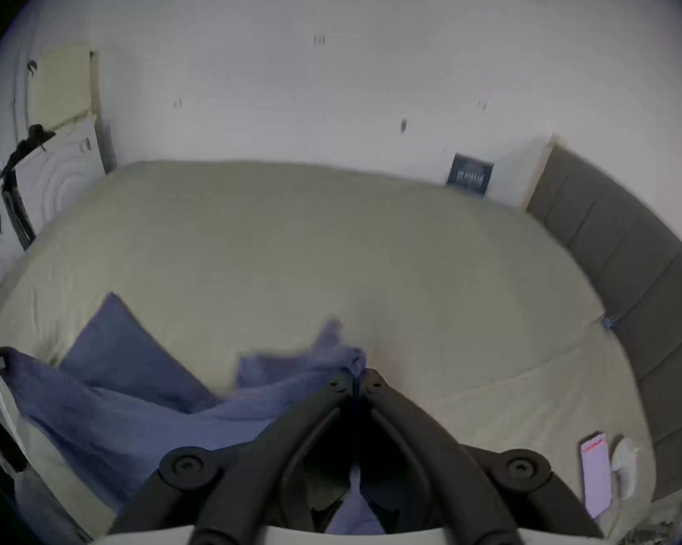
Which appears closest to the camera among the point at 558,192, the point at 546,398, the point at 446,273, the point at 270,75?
the point at 546,398

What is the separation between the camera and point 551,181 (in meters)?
0.596

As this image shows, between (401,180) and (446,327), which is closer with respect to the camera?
(446,327)

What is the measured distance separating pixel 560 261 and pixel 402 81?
31.77 inches

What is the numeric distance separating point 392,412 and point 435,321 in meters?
0.351

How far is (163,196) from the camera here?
2.297ft

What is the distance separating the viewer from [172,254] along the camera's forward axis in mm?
466

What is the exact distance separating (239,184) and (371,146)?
50.7 cm

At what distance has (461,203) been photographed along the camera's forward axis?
2.607ft

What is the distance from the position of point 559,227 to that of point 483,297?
0.475m

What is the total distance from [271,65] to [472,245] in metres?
0.929

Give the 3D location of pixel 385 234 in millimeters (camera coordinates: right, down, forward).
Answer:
(112, -94, 585)

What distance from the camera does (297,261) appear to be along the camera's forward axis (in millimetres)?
482

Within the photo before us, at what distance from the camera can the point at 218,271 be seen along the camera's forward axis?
0.441 meters

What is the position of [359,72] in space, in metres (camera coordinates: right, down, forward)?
(0.050, -0.693, 0.632)

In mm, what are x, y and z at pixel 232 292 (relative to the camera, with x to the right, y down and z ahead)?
(-197, 37, 405)

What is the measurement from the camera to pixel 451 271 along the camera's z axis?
49.2cm

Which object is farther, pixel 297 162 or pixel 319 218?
pixel 297 162

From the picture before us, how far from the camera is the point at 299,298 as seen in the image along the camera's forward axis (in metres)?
0.410

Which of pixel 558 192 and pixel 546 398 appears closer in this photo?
pixel 546 398

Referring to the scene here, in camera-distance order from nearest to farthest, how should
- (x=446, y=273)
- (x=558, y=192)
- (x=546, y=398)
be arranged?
(x=546, y=398), (x=446, y=273), (x=558, y=192)

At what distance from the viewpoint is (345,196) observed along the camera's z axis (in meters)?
0.738

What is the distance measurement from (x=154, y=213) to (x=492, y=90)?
1235 millimetres
